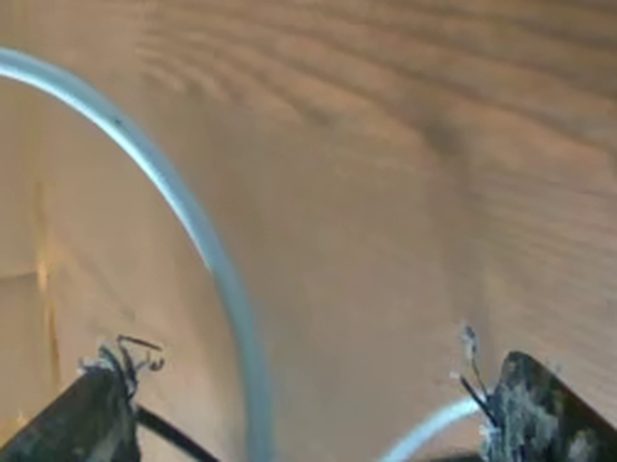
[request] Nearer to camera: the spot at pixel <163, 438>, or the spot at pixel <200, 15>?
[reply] the spot at pixel <200, 15>
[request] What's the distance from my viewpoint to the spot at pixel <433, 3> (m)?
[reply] 0.265 metres
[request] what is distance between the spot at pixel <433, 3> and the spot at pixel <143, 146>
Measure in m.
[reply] 0.299 metres
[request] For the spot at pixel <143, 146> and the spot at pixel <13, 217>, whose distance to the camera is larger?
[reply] the spot at pixel <13, 217>
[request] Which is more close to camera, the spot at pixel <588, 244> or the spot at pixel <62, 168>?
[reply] the spot at pixel <588, 244>
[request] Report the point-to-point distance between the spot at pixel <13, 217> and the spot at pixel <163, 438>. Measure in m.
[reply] 0.381 metres
